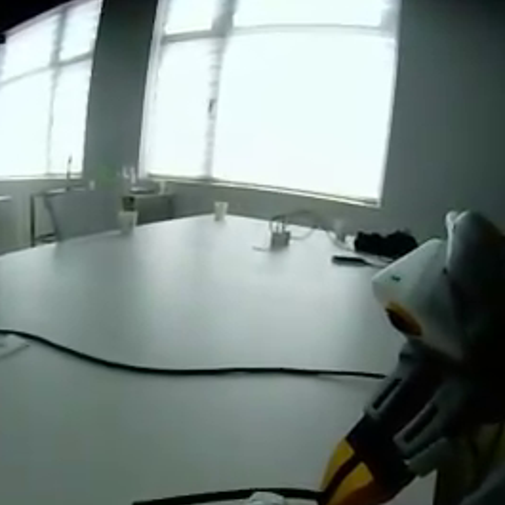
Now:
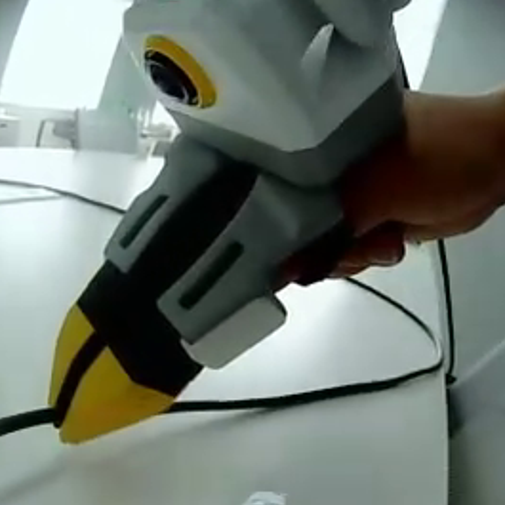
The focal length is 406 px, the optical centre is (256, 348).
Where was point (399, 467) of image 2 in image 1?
out of view
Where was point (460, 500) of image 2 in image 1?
out of view
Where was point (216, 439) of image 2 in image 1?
out of view
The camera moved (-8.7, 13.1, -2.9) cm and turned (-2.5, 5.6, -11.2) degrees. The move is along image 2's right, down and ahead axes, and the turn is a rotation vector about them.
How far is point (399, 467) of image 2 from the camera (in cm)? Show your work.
Match in image 1: out of view, so can't triangulate
Depth ≈ 23.2 cm
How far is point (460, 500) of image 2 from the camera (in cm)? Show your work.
Match in image 1: out of view, so can't triangulate
Depth ≈ 24.3 cm
